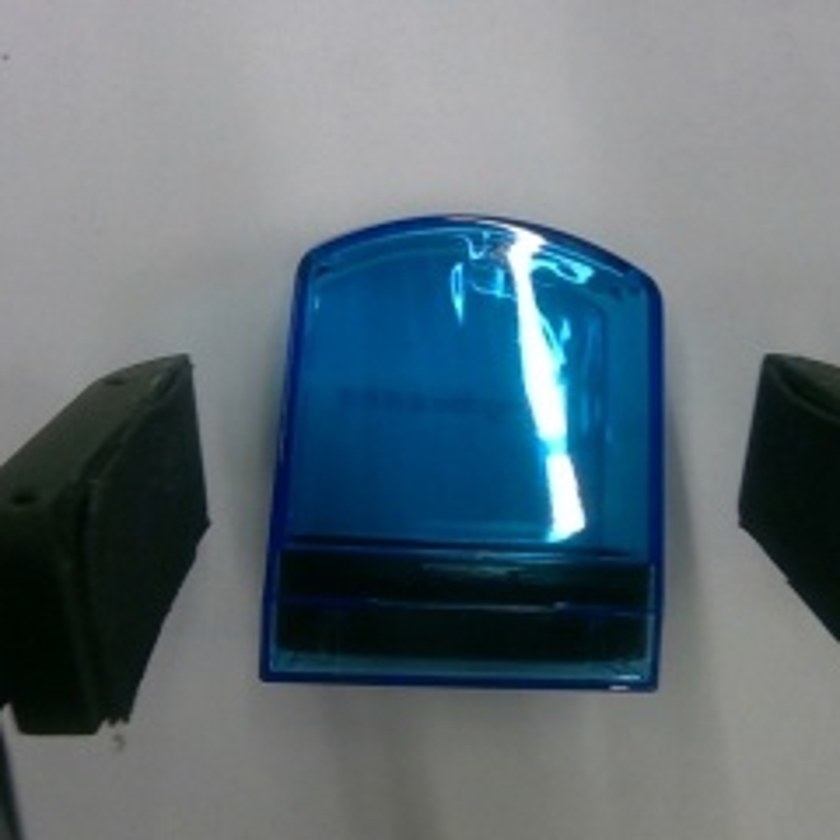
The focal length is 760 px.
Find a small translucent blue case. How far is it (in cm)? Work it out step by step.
Location: (467, 460)
Edge pixels: (460, 682), (471, 217)
Span in the image = sqrt((471 - 460)^2 + (682 - 217)^2) = 465 px
Physical span ≈ 5.9 cm
Distance from the camera = focal length * physical span / span in the image = 760 * 5.9 / 465 = 9.6 cm
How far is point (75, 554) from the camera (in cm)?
6.4
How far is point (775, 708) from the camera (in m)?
0.116
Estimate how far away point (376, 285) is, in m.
0.096
